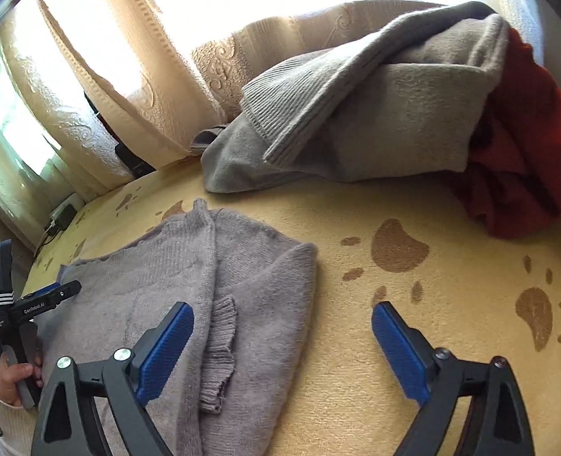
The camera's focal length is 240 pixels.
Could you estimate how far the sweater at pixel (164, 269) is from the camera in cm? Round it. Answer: From where the picture was taken, the sweater at pixel (164, 269) is about 20 centimetres away.
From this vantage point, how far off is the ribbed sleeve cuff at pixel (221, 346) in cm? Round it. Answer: The camera is separated from the ribbed sleeve cuff at pixel (221, 346) by 12 centimetres.
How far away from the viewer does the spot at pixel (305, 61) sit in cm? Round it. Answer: The camera depth at the spot at pixel (305, 61) is 20 centimetres.
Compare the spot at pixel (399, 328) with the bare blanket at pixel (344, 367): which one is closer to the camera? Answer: Comparing the spot at pixel (399, 328) and the bare blanket at pixel (344, 367), the smaller distance from the camera belongs to the spot at pixel (399, 328).
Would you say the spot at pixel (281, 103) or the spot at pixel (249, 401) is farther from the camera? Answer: From the camera's viewpoint, the farther of the spot at pixel (281, 103) and the spot at pixel (249, 401) is the spot at pixel (281, 103).
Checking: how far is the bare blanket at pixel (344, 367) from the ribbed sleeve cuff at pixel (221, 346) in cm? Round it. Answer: The segment joining the bare blanket at pixel (344, 367) and the ribbed sleeve cuff at pixel (221, 346) has a length of 7 centimetres.
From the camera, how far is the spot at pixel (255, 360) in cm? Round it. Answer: From where the picture was taken, the spot at pixel (255, 360) is about 11 centimetres away.
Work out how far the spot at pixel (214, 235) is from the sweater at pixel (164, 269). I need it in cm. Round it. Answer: Going straight from the spot at pixel (214, 235) to the sweater at pixel (164, 269) covers 6 centimetres.
